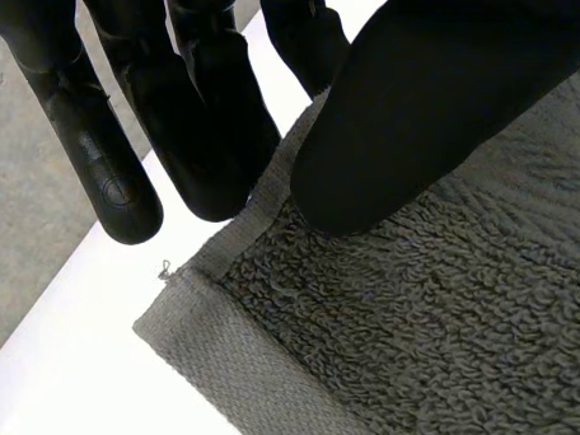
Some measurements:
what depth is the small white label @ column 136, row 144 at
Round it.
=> I can't find the small white label in this picture.
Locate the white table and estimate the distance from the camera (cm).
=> column 75, row 433, 29 centimeters
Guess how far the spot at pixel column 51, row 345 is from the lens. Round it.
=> 40 centimeters.
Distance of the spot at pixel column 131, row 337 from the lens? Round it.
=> 30 centimeters.
